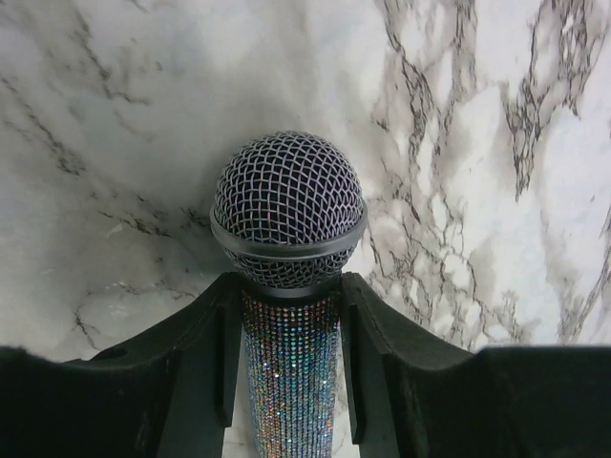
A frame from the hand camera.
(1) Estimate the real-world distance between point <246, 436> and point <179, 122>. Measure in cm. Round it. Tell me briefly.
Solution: I get 17 centimeters.
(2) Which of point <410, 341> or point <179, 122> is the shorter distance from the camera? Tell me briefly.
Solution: Point <410, 341> is in front.
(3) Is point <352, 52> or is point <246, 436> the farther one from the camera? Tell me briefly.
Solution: Point <246, 436>, by depth.
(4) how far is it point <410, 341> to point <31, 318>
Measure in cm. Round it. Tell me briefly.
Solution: ~13 centimeters
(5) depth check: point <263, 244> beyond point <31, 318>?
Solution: No.
